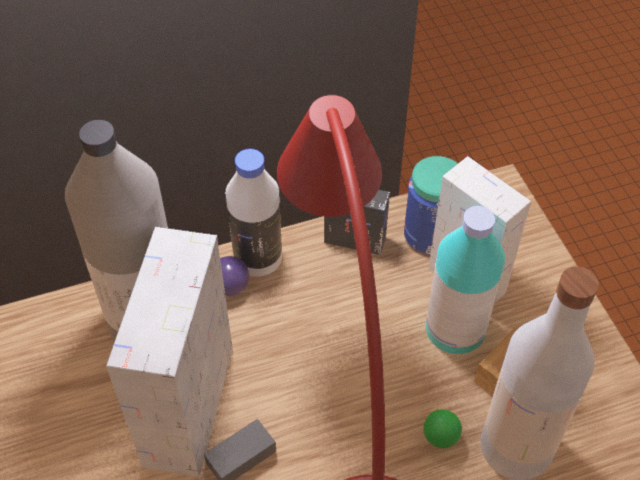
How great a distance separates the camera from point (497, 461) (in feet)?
3.179

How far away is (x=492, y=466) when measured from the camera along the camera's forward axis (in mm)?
984

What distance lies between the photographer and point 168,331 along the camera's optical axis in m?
0.839

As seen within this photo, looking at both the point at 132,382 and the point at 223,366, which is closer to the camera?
the point at 132,382

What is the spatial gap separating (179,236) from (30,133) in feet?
1.859

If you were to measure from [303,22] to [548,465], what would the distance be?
72.5 cm

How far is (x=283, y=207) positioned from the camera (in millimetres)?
1701

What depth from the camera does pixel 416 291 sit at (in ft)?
3.668

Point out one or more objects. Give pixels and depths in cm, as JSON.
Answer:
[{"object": "ball", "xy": [234, 275], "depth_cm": 108.1}]

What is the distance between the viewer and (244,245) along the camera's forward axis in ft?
3.561

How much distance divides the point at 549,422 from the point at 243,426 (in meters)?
0.323

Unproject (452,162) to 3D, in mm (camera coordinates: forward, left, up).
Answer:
(1088, -150, 88)

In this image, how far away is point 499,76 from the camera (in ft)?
7.475

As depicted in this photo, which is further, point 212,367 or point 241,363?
point 241,363

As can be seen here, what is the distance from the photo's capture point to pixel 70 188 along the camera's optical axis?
0.889 m

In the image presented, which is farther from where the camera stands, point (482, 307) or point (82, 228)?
point (482, 307)

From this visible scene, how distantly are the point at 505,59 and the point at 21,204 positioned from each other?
129.2cm

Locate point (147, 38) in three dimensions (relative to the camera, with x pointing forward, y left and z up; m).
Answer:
(1.311, 0.236, 0.275)
